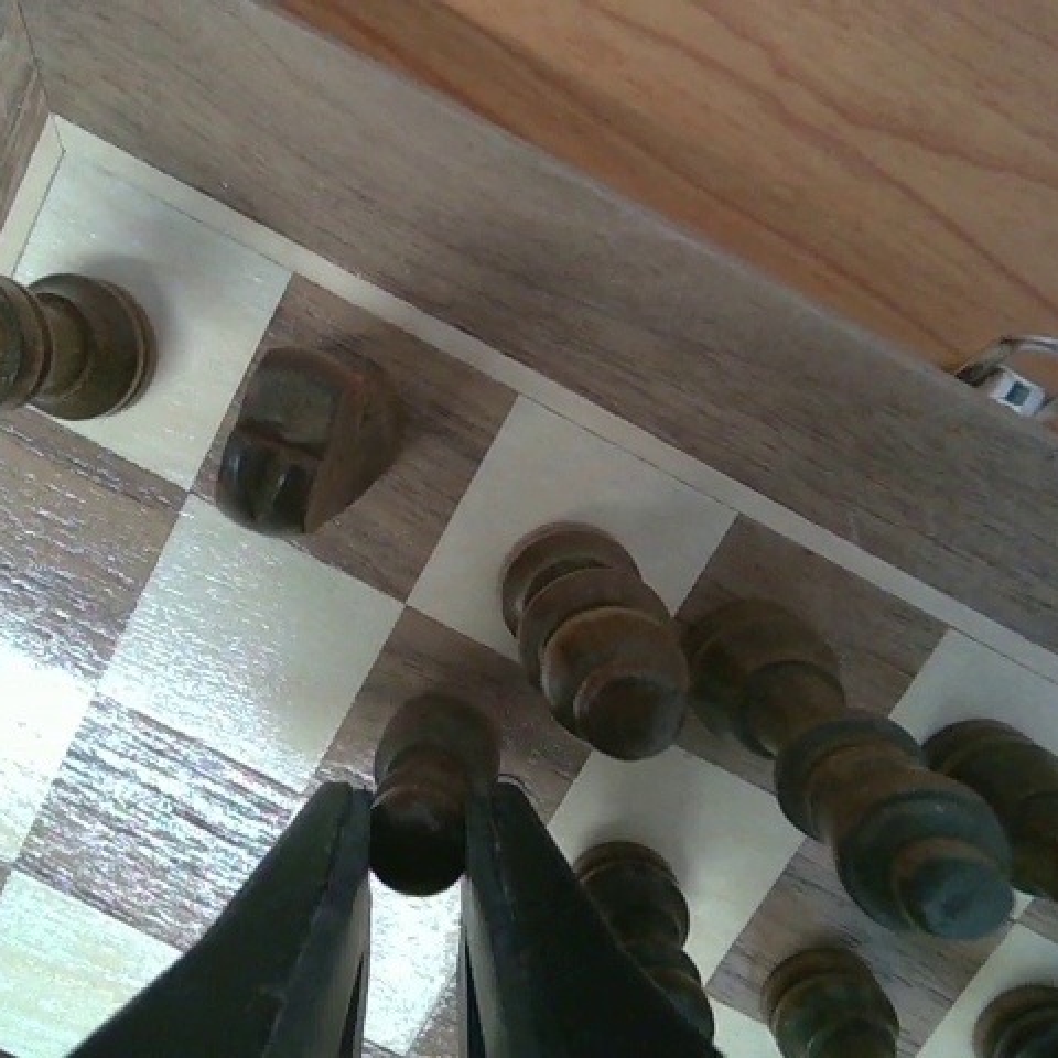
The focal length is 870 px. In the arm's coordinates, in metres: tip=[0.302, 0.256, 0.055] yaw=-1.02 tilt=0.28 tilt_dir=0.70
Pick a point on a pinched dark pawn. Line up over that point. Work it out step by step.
Pinched dark pawn: pixel (437, 754)
Spot straight below the gripper: (424, 833)
Gap right in the picture ≈ 0.001 m
Gap up in the picture ≈ 0.008 m
Picture right, in the arm's axes = (cos(yaw), sin(yaw)) = (cos(-1.02), sin(-1.02)) = (0.523, -0.852)
Picture up, in the arm's axes = (-sin(yaw), cos(yaw)) = (0.852, 0.523)
Move = gap right · picture right + gap up · picture up = 0.001 · (0.523, -0.852) + 0.008 · (0.852, 0.523) = (0.007, 0.003) m
Goal = tip + move = (0.302, 0.256) + (0.007, 0.003) = (0.309, 0.259) m
Distance to move = √(0.007² + 0.003²) = 0.008 m
Lined up to begin with (within 0.02 m)? 0.008 < 0.02, so yes
